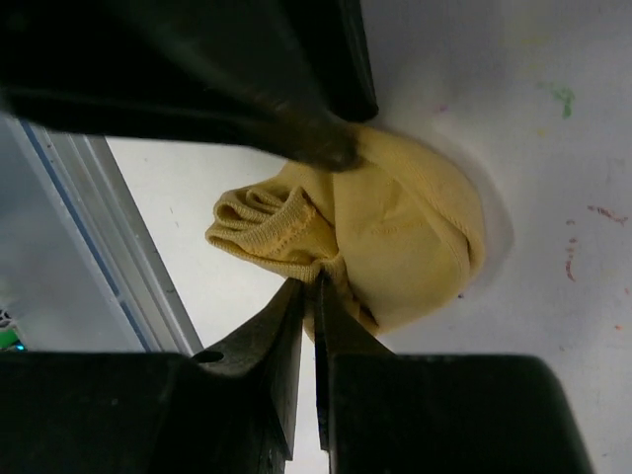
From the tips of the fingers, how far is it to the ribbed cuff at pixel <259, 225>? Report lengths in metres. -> The ribbed cuff at pixel <259, 225> lies roughly 0.033 meters from the fingertips.
